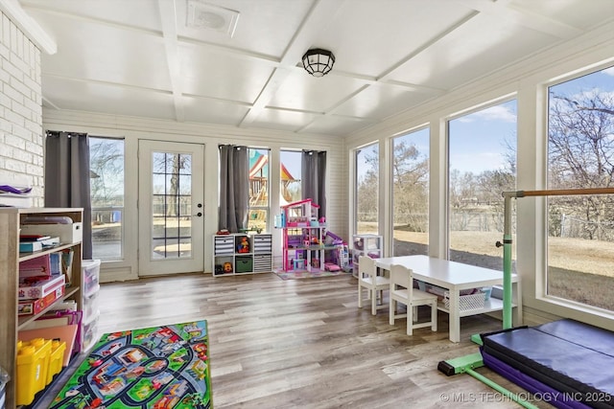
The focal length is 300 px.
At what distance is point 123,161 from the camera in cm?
465

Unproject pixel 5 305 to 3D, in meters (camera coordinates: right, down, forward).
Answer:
(-1.57, 0.52, 1.54)

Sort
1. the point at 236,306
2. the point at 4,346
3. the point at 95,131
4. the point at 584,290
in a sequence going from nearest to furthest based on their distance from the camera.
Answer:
the point at 4,346, the point at 584,290, the point at 236,306, the point at 95,131

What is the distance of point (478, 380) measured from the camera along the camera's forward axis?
1.96 m

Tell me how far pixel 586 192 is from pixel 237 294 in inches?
139

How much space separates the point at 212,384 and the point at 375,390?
104 centimetres

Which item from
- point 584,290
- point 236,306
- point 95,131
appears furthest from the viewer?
point 95,131

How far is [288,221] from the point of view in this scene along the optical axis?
5156mm

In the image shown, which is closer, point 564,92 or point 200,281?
point 564,92

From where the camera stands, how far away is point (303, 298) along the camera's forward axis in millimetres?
3660

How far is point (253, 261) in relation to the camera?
16.5 ft

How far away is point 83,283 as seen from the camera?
2.44 metres

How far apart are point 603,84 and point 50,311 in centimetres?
468

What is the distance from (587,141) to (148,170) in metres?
5.39

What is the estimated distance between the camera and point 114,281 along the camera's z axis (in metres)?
4.47

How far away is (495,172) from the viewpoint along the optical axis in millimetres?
3217

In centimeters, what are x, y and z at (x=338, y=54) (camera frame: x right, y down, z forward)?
(28, -135, 266)

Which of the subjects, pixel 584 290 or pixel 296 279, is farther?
pixel 296 279

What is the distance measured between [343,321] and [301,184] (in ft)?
10.8

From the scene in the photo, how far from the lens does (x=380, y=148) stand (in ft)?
16.1

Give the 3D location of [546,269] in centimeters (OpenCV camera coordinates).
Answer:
(219, 60, 272)

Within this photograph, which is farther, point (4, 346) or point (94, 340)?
point (94, 340)

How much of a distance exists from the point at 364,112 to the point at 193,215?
3.23 metres
